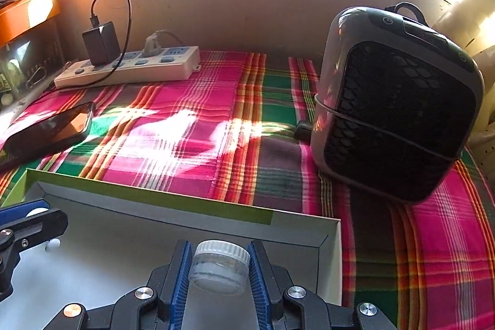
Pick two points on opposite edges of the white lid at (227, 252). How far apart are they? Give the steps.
True size ~ 2.4 cm
Endpoints: (197, 246), (250, 257)
Size in the image = sqrt((250 - 197)**2 + (257 - 246)**2) = 54 px
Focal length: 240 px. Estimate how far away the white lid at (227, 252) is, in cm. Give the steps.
Depth = focal length * true size / size in the image = 240 * 2.4 / 54 = 10.7 cm
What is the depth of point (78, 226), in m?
0.163
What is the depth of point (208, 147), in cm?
20.7
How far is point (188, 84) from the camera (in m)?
0.287
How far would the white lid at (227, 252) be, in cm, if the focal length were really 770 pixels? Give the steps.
Depth = focal length * true size / size in the image = 770 * 2.4 / 54 = 34.2 cm
